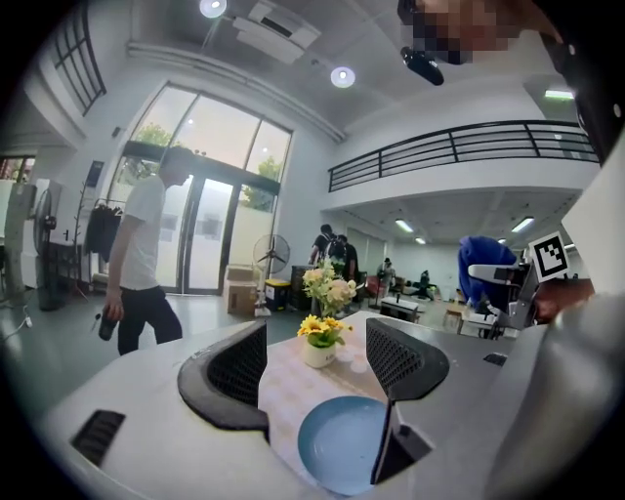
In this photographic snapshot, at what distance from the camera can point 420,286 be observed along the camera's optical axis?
18.932 ft

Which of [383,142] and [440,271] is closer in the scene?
[383,142]

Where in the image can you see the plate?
(342, 455)

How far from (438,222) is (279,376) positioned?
511.5 centimetres

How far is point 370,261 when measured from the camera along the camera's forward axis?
19.729 feet

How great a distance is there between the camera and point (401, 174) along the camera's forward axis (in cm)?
229.0

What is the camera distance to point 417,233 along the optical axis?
4964 millimetres

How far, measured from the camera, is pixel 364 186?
289.7 centimetres

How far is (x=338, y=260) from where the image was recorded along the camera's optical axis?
6.184ft

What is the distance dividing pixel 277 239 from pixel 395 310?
259.8 centimetres

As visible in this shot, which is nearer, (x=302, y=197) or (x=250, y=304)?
(x=250, y=304)

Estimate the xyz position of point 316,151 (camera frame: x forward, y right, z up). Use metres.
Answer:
(3.715, -0.001, 2.706)

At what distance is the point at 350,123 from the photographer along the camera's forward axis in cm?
348.1

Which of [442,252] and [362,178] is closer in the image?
[362,178]

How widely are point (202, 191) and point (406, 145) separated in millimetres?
4193

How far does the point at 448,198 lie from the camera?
2344 mm

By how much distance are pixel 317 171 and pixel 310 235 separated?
5.901ft

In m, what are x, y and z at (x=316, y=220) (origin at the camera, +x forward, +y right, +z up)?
(3.829, 0.000, 0.741)
